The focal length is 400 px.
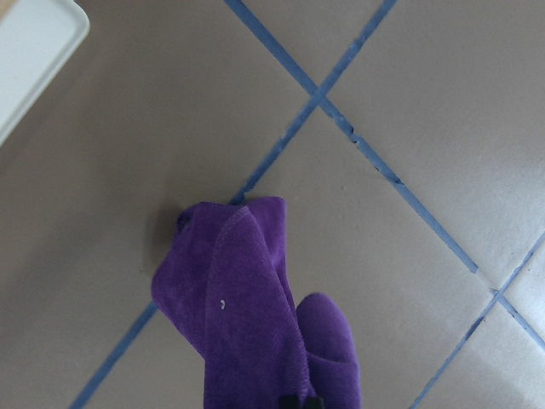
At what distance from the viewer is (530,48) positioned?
0.424 m

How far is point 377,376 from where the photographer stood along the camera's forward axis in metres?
0.486

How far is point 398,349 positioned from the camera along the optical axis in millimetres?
487

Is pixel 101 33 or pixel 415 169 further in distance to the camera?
pixel 415 169

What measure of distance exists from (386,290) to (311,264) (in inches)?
4.39

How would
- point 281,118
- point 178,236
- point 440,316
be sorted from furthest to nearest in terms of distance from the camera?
point 440,316
point 281,118
point 178,236

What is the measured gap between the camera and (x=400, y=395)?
0.517 m

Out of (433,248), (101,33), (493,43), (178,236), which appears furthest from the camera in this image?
(433,248)

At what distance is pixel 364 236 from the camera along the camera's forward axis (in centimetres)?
41.0

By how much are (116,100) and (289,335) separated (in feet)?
0.647

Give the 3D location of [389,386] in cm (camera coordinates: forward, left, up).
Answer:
(50.2, -14.8, -22.8)

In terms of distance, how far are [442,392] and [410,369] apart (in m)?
0.093

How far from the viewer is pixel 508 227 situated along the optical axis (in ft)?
1.649

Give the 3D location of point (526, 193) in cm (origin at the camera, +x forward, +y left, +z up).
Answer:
(49.7, -31.9, 1.6)

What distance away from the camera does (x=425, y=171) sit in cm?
41.6

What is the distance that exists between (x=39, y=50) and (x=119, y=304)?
0.194 meters

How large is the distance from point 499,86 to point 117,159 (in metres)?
0.392

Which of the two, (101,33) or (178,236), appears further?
(178,236)

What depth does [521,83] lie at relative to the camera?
0.435 metres

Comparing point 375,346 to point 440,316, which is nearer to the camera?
point 375,346

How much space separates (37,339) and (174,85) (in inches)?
8.68

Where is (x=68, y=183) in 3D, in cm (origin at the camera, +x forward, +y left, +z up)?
(28.0, 14.5, 1.6)

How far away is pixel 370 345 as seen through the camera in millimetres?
464
